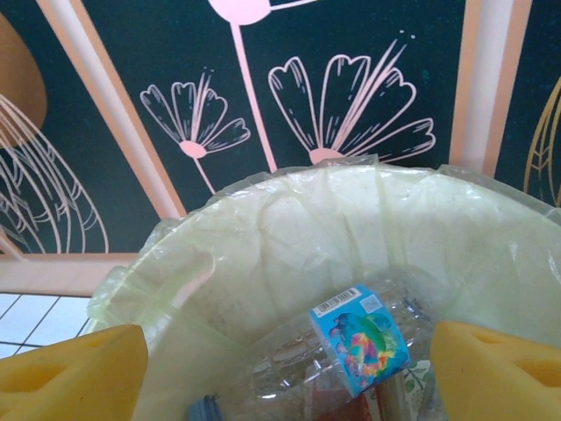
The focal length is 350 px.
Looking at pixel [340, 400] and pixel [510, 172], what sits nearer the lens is pixel [340, 400].
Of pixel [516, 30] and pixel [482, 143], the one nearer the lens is pixel [516, 30].
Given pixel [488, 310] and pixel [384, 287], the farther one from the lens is pixel [384, 287].
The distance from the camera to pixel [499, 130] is 305 millimetres.
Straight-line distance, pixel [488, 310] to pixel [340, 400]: 119 millimetres.
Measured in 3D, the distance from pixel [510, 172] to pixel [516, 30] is 131 millimetres.
